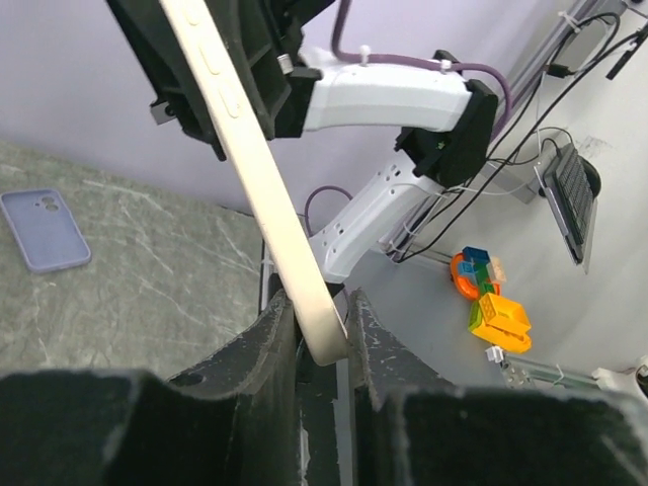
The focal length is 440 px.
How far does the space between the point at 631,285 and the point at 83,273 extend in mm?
1566

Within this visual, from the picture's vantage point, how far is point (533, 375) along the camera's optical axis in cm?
87.5

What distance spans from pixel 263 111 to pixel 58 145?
76.1 centimetres

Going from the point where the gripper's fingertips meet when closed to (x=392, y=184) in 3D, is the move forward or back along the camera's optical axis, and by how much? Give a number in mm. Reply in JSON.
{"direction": "forward", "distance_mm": 371}

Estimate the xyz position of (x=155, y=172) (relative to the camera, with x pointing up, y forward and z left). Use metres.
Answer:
(0.131, 0.830, 0.313)

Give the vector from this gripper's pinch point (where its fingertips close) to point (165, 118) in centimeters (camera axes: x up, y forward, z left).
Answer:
(8.5, 8.8, 8.6)

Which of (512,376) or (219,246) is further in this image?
(512,376)

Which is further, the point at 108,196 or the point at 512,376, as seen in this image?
the point at 512,376

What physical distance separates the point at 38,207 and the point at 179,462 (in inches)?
29.23

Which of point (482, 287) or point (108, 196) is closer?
point (108, 196)

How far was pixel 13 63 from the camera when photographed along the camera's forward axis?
0.687 m

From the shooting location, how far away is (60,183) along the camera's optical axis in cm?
71.1

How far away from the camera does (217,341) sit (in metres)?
0.631

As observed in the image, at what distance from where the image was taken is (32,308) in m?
0.551

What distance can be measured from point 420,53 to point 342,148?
8.45 inches

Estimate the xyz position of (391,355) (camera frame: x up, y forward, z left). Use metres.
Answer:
(-0.023, 0.088, -0.014)

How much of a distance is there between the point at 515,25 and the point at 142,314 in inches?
29.64

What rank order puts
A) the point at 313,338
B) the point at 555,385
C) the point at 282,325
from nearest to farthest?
1. the point at 282,325
2. the point at 313,338
3. the point at 555,385

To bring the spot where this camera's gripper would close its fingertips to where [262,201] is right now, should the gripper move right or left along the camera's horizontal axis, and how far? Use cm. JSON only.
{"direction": "left", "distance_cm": 1.9}

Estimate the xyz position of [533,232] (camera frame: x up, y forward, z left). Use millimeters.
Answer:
(29, 1158, -569)

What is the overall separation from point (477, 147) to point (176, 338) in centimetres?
45.8

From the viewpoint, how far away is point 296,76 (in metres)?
0.335

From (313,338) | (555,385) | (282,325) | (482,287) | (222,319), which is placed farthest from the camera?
(482,287)

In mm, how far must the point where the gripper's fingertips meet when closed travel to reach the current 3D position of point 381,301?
716

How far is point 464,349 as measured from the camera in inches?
33.49

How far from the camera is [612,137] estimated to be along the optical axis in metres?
1.012

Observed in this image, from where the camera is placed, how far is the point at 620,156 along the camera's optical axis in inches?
41.36
